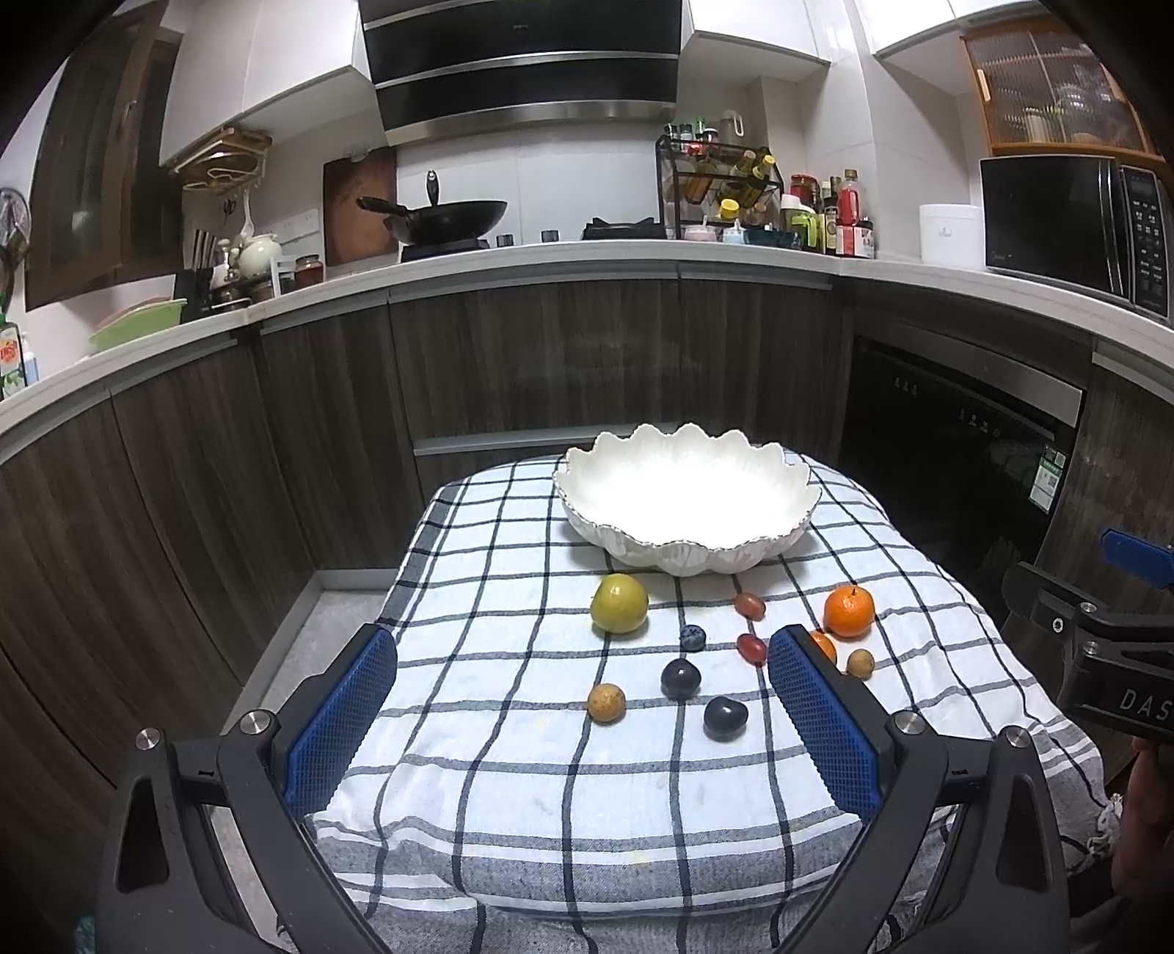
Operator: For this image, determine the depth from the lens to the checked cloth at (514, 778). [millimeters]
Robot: About 241 mm from the camera.
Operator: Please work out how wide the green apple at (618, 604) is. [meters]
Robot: It measures about 0.046 m.
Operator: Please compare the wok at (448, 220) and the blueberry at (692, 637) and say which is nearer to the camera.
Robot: Should be the blueberry.
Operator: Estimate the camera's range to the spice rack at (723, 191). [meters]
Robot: It's about 1.035 m away.
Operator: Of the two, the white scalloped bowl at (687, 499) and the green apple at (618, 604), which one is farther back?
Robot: The white scalloped bowl, I'd say.
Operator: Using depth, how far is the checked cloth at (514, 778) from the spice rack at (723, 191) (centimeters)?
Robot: 140.7 cm or so.
